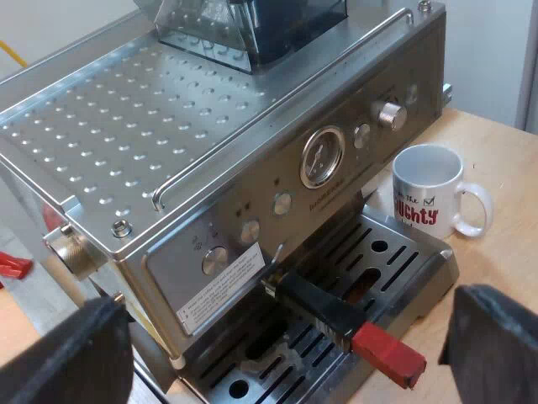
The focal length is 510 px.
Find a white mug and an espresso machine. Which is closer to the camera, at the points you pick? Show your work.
White mug: at (432, 191), depth ≈ 58.0 cm
Espresso machine: at (210, 143), depth ≈ 31.3 cm
Comparison: 31.3 < 58.0
Answer: espresso machine
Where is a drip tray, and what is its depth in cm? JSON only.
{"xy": [403, 261], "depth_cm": 55.5}
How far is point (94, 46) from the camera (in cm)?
43.7
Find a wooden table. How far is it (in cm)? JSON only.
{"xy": [504, 252], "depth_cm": 60.9}
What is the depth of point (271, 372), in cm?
49.0
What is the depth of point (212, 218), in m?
0.29
